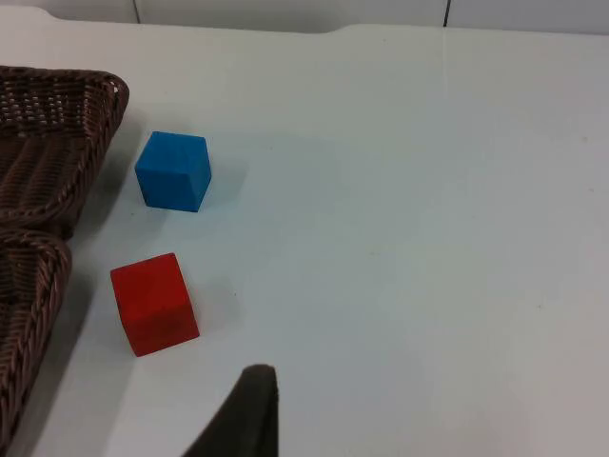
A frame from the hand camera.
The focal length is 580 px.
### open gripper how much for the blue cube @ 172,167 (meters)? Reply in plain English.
0.070 metres wide.

